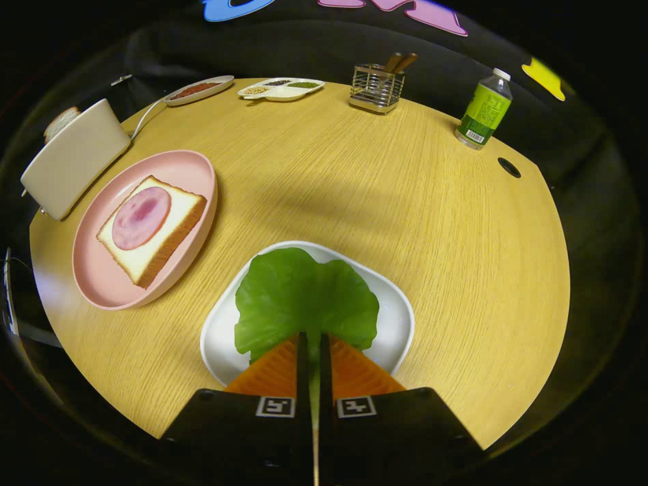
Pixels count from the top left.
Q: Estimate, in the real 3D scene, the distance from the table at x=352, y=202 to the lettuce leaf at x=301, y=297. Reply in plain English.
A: Looks like 0.127 metres.
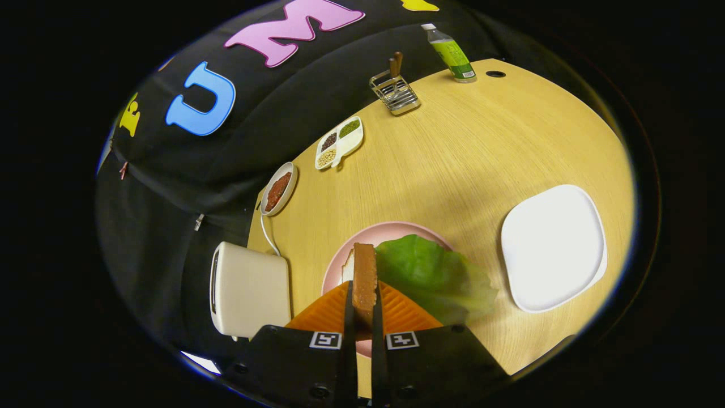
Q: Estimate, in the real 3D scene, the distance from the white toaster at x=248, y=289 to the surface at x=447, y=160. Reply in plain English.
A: Looks like 0.404 metres.
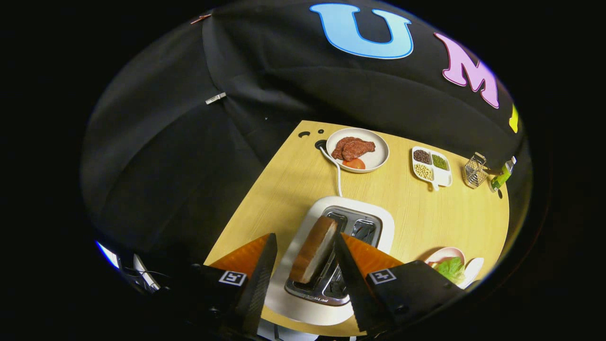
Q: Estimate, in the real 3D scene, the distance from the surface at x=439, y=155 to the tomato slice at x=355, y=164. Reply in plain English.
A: Looks like 0.335 metres.
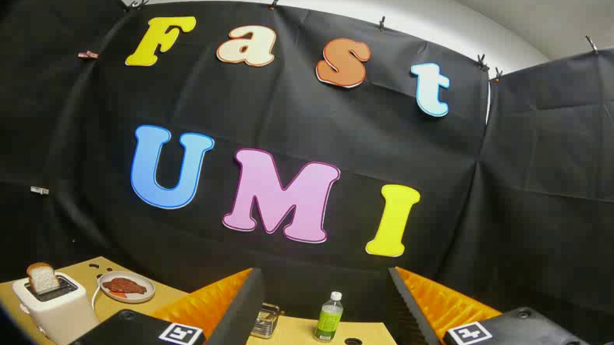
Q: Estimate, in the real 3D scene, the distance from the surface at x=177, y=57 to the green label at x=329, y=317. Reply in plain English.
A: Looks like 1.184 metres.
